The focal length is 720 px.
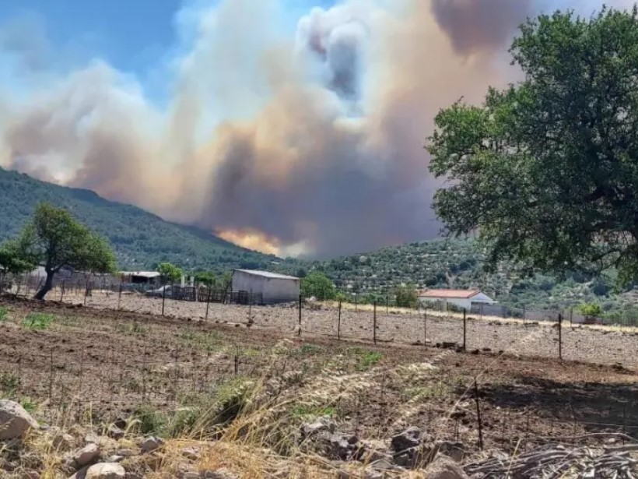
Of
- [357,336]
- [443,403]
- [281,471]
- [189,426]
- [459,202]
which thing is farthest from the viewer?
[357,336]

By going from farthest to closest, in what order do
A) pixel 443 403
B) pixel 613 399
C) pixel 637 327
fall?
1. pixel 637 327
2. pixel 613 399
3. pixel 443 403

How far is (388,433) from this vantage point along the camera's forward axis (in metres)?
10.1

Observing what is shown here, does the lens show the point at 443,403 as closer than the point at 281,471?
No

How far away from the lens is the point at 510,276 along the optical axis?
80.6 feet

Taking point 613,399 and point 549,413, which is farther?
point 613,399

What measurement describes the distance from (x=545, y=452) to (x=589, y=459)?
15.7 inches

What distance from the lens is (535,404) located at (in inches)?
593

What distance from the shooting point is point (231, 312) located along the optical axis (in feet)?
177

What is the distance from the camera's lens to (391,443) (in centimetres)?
804

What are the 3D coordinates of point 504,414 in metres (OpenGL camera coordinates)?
(3.32, -3.14, -12.99)

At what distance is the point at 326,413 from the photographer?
11241 millimetres

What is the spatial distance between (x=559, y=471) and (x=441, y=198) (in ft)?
49.9

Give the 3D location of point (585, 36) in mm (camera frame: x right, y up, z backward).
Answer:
(6939, 5295, -18965)

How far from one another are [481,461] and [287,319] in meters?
41.0

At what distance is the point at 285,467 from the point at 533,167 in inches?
551

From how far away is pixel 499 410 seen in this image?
45.7 ft

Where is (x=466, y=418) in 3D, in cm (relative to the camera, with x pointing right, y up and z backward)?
(247, -301, -1214)

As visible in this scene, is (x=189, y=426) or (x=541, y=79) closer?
(x=189, y=426)

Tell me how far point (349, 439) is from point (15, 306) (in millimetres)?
34283

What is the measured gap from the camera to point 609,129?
19.1 m

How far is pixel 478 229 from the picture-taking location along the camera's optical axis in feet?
71.2

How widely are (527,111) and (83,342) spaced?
1424 centimetres
